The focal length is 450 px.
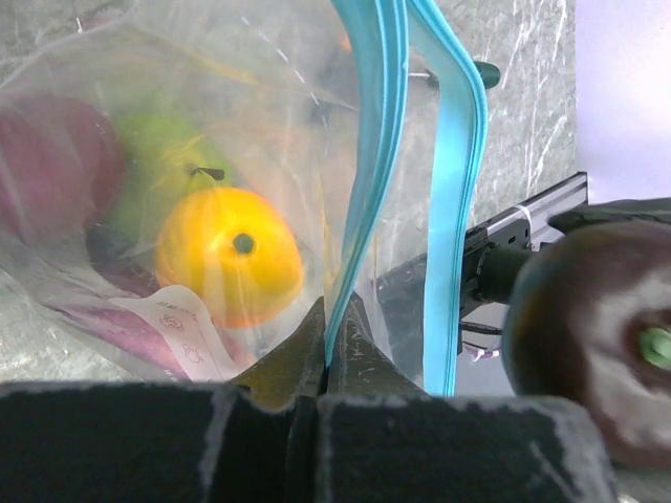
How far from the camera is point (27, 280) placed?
0.245 metres

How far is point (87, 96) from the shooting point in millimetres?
252

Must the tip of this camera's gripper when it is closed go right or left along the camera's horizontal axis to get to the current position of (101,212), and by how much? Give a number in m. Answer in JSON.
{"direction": "left", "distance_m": 0.133}

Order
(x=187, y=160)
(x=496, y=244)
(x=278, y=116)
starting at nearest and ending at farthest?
(x=187, y=160) < (x=278, y=116) < (x=496, y=244)

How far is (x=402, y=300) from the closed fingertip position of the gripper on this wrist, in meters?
0.291

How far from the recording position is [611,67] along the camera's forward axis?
1.899ft

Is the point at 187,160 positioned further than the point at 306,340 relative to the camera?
Yes

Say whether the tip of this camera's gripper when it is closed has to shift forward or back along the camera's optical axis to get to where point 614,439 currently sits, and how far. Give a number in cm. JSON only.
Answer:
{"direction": "back", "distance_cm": 5.4}

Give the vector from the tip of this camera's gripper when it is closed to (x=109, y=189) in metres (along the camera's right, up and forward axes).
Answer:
(-0.129, 0.054, 0.113)

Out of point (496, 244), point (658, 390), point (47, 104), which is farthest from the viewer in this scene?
point (496, 244)

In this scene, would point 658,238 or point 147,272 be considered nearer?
point 658,238

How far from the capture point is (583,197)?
2.159 ft

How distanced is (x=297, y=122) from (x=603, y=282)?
10.40 inches

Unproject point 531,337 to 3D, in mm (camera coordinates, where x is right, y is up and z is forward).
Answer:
(47, -21, 106)

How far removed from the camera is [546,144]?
1.884ft

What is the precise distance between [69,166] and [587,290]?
0.845 feet

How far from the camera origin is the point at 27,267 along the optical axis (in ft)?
0.806

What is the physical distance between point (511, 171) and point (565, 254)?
0.458 m

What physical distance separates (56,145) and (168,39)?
0.296 feet

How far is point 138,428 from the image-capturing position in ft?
0.107

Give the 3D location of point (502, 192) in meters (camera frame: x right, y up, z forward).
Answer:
(0.197, 0.070, 0.523)

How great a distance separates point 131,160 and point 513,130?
16.57 inches

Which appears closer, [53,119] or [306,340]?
[306,340]

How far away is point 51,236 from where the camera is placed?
0.251 metres

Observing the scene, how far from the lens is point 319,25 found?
320mm

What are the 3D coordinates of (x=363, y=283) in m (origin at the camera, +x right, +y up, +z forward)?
(0.025, -0.028, 0.395)

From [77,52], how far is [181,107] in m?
0.059
